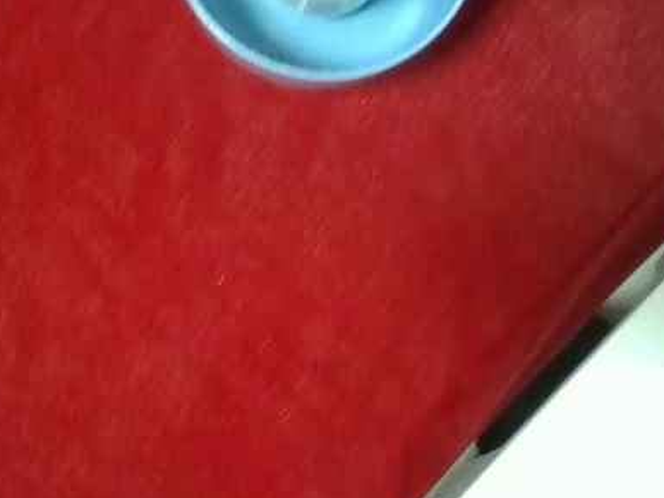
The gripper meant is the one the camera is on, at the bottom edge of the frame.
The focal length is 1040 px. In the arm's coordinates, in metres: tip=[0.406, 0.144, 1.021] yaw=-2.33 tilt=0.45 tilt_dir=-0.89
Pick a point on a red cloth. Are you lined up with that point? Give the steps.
Red cloth: pixel (155, 320)
Going straight down, the gripper lands at: (218, 324)
Error right in the picture ≈ -0.025 m
Error up in the picture ≈ 0.002 m
Picture right, in the arm's axes = (cos(yaw), sin(yaw)) = (cos(-2.33), sin(-2.33)) = (-0.688, -0.725)
Picture up, in the arm's axes = (-sin(yaw), cos(yaw)) = (0.725, -0.688)
Move = error right × picture right + error up × picture up = -0.025 × (-0.688, -0.725) + 0.002 × (0.725, -0.688) = (0.019, 0.017) m
Goal = tip + move = (0.406, 0.144) + (0.019, 0.017) = (0.425, 0.161) m
Distance to move = √(0.019² + 0.017²) = 0.025 m
Lined up (within 0.02 m)? 0.025 ≥ 0.02, so no
